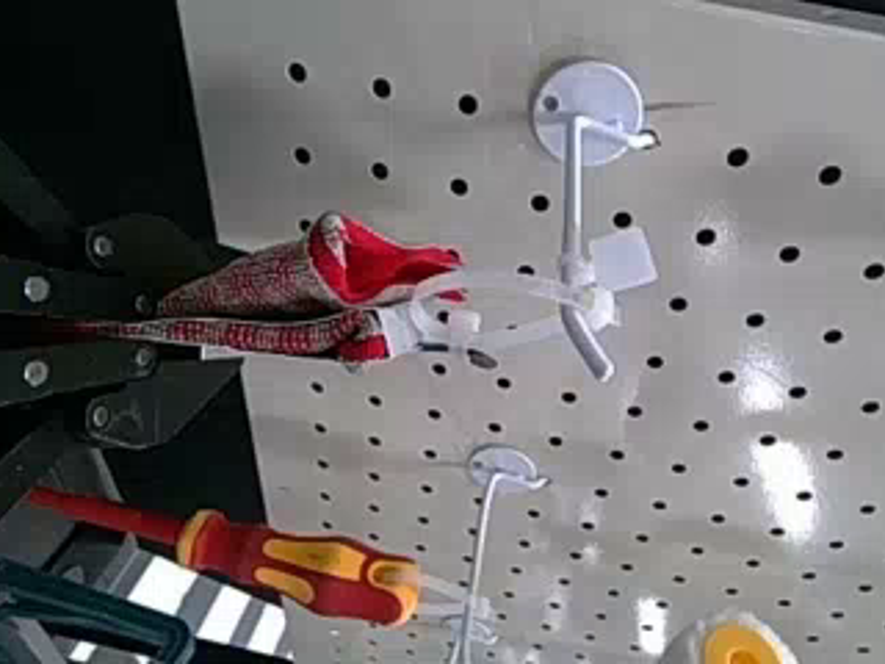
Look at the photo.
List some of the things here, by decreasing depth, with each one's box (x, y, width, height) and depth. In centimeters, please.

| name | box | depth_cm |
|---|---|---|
| silver metal object | [448, 445, 100, 219] | 29.3 |
| red yellow screwdriver | [28, 487, 392, 138] | 23.4 |
| silver metal object | [531, 61, 127, 321] | 18.4 |

